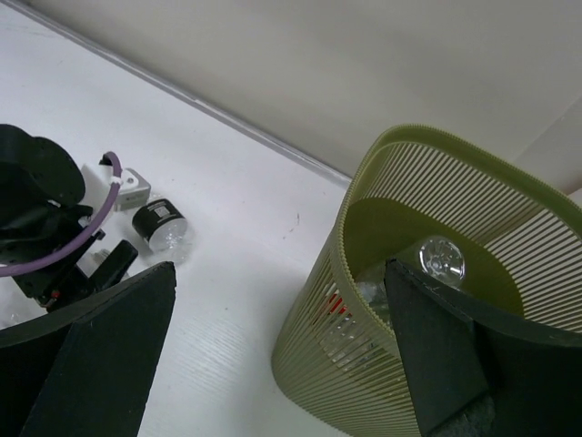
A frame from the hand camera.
Q: Which is the far one, pixel (2, 351) or the black-labelled bottle at (162, 226)?
A: the black-labelled bottle at (162, 226)
Q: Does the gap between the lens and pixel (295, 320) exceed 0.2 m? Return a boolean.
A: true
Q: Depth of pixel (293, 86) from the viewer (meters)?
A: about 0.657 m
Q: Is pixel (24, 180) nearer the camera than pixel (451, 49), or is it the reverse?
A: pixel (24, 180)
Q: Tell me the distance between the camera and pixel (342, 425). Report lengths in meters.
A: about 0.420 m
Q: What's the z-distance of pixel (507, 391) from the camera (meters)?
A: about 0.064 m
